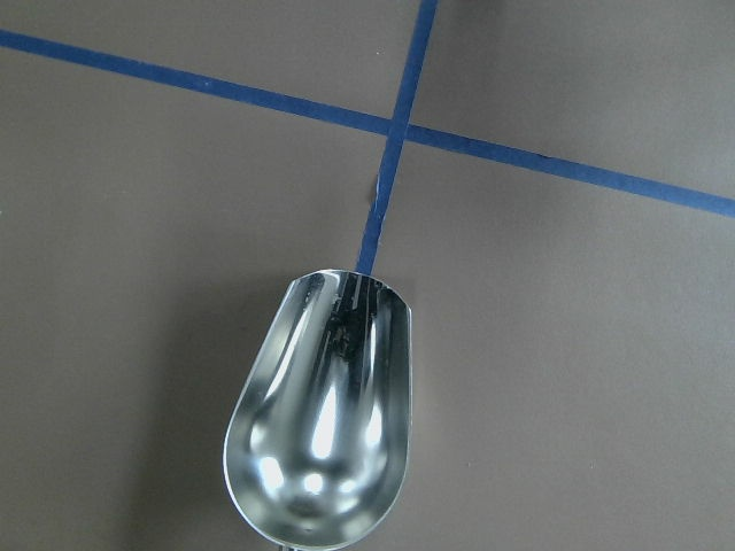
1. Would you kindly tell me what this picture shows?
The picture shows an empty, shiny metal scoop above a greyish-brown surface marked with crossing strips of blue tape.
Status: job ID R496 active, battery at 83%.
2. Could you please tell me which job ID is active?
The active job ID is R496.
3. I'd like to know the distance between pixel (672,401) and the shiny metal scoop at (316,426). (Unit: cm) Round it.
21
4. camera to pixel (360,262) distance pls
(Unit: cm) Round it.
32
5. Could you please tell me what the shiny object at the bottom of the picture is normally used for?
Scooping up loose, dry materials.
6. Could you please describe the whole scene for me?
A shiny metal scoop with an open, rounded body is at the bottom of the view, over a plain greyish-brown surface. Two strips of blue tape cross each other on the surface beyond it. The scoop appears to be empty, and bright reflections show on its inside.
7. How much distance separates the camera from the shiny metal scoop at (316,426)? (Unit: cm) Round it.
29
